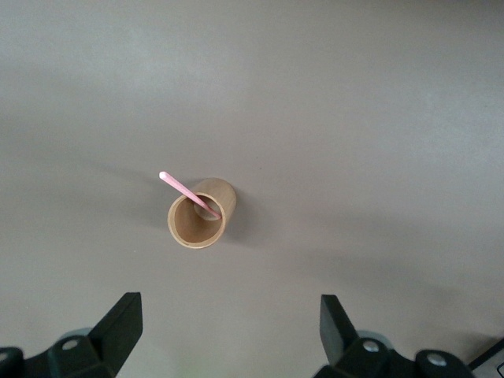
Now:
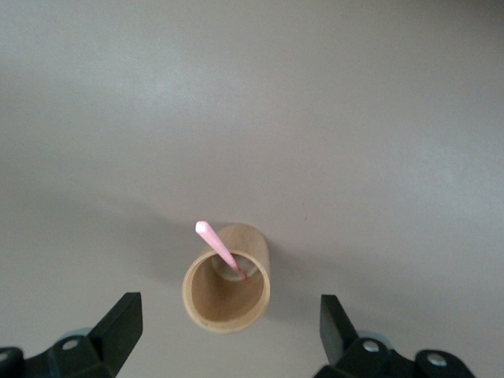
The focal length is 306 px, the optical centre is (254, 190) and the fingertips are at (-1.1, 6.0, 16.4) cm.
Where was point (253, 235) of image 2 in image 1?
[220, 183]
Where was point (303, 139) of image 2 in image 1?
[252, 105]
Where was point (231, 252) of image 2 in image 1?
[196, 193]
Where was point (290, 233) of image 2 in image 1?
[251, 180]
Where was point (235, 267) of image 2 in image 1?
[204, 206]
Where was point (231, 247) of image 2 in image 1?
[196, 190]
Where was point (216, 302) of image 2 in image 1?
[195, 232]
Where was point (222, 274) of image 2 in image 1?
[203, 216]
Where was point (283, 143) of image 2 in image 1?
[237, 110]
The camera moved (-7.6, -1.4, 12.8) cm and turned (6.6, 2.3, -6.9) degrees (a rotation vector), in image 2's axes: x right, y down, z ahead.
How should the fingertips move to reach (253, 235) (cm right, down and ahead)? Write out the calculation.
Same point in image 1: (220, 183)
Lens distortion: small
Corrected for the turn = (220, 183) rotated by (-6.6, -2.3, 6.9) degrees = (206, 213)
Parallax in x = 206 - 253 = -47 px
Pixels from centre = 206 - 254 = -48 px
Depth = (focal length * move right - pixels from centre * move ahead) / parallax = (306 * (-7.6) - (-48) * 12.8) / (-47) = (-2325.6 - (-614.4)) / (-47) = -1711.2 / (-47) = 36.4 cm
Right of the camera = (x - centre x) * depth / focal length = (253 - 254) * 36.4 / 306 = -0.1 cm
Down from the camera = (y - centre y) * depth / focal length = (235 - 190) * 36.4 / 306 = 5.4 cm
From the fingertips = (right, down, depth) - fingertips = (-0.1, 5.4, 36.4) - (-1.1, 6.0, 16.4) = (1.0, -0.6, 20.0) cm
Between the fingers? no
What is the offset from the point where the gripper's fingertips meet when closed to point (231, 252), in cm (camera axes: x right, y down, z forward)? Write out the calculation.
Same point in image 1: (196, 193)
Lens distortion: small
Corrected for the turn = (196, 193) rotated by (-6.6, -2.3, 6.9) degrees = (181, 221)
Parallax in x = 181 - 231 = -50 px
Pixels from centre = 181 - 254 = -73 px
Depth = (focal length * move right - pixels from centre * move ahead) / parallax = (306 * (-7.6) - (-73) * 12.8) / (-50) = (-2325.6 - (-934.4)) / (-50) = -1391.2 / (-50) = 27.8 cm
Right of the camera = (x - centre x) * depth / focal length = (231 - 254) * 27.8 / 306 = -2.1 cm
Down from the camera = (y - centre y) * depth / focal length = (252 - 190) * 27.8 / 306 = 5.6 cm
From the fingertips = (right, down, depth) - fingertips = (-2.1, 5.6, 27.8) - (-1.1, 6.0, 16.4) = (-1.0, -0.4, 11.4) cm
Between the fingers? no
